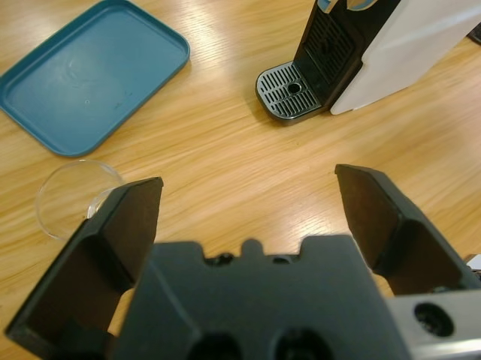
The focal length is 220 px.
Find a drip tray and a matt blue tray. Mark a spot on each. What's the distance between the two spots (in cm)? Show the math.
Drip tray: pixel (286, 95), depth ≈ 31.1 cm
Matt blue tray: pixel (77, 86), depth ≈ 29.9 cm
Difference in the image plane ≈ 28.5 cm
Depth difference = 31.1 - 29.9 = 1.2 cm
Total distance = √(difference in the image plane² + depth difference²) = √(28.5² + 1.2²) = 28.5 cm
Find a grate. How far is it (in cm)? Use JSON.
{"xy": [329, 46], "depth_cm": 25.7}
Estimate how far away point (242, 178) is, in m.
0.300
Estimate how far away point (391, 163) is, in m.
0.334
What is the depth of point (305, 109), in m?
0.309
